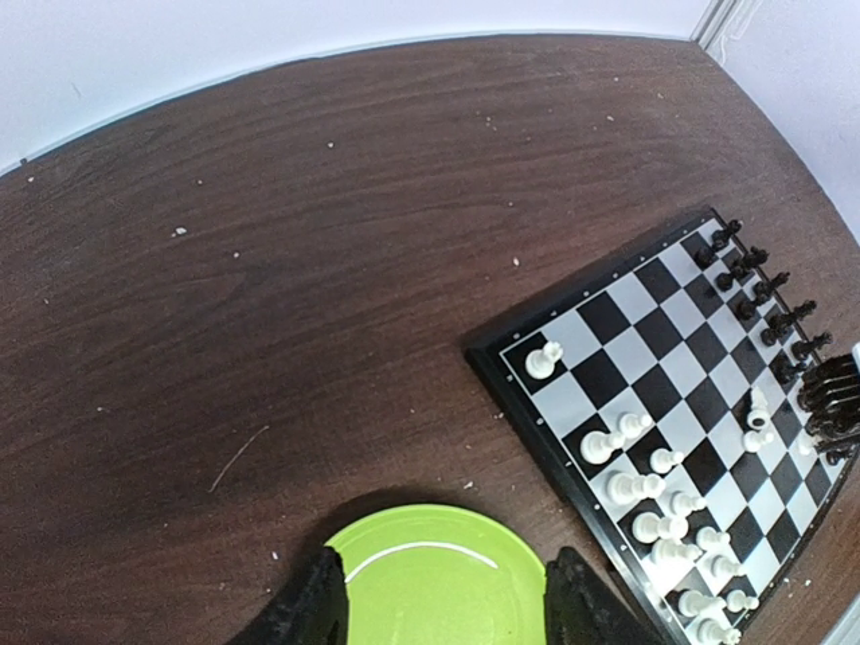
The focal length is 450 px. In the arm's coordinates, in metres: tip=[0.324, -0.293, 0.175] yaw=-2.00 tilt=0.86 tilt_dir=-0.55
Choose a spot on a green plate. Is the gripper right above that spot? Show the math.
Green plate: at (437, 574)
Spot straight below the gripper: (407, 546)
Gap right in the image ≈ 0.017 m
Gap up in the image ≈ -0.016 m
Image right, in the arm's axes = (cos(yaw), sin(yaw)) = (cos(-2.00), sin(-2.00)) = (-0.416, -0.909)
Image up, in the arm's axes = (-sin(yaw), cos(yaw)) = (0.909, -0.416)
Move = gap right × image right + gap up × image up = 0.017 × (-0.416, -0.909) + (-0.016) × (0.909, -0.416) = (-0.022, -0.009) m
Goal = tip + move = (0.324, -0.293) + (-0.022, -0.009) = (0.302, -0.302) m
Length of the move = √((-0.022)² + (-0.009)²) = 0.024 m
Lined up (within 0.02 m)? 0.024 ≥ 0.02, so no
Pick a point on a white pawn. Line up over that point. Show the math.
White pawn: at (542, 362)
Spot straight below the gripper: (407, 546)
Gap right in the image ≈ 0.075 m
Gap up in the image ≈ 0.107 m
Image right, in the arm's axes = (cos(yaw), sin(yaw)) = (cos(-2.00), sin(-2.00)) = (-0.416, -0.909)
Image up, in the arm's axes = (-sin(yaw), cos(yaw)) = (0.909, -0.416)
Move = gap right × image right + gap up × image up = 0.075 × (-0.416, -0.909) + 0.107 × (0.909, -0.416) = (0.066, -0.113) m
Goal = tip + move = (0.324, -0.293) + (0.066, -0.113) = (0.390, -0.406) m
Length of the move = √(0.066² + (-0.113)²) = 0.131 m
Lined up before moving (within 0.02 m)? 0.131 ≥ 0.02, so no
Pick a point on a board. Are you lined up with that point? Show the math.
Board: at (655, 341)
Spot straight below the gripper: (407, 546)
Gap right in the image ≈ 0.167 m
Gap up in the image ≈ 0.129 m
Image right, in the arm's axes = (cos(yaw), sin(yaw)) = (cos(-2.00), sin(-2.00)) = (-0.416, -0.909)
Image up, in the arm's axes = (-sin(yaw), cos(yaw)) = (0.909, -0.416)
Move = gap right × image right + gap up × image up = 0.167 × (-0.416, -0.909) + 0.129 × (0.909, -0.416) = (0.048, -0.205) m
Goal = tip + move = (0.324, -0.293) + (0.048, -0.205) = (0.372, -0.498) m
Length of the move = √(0.048² + (-0.205)²) = 0.211 m
Lined up (within 0.02 m)? 0.211 ≥ 0.02, so no
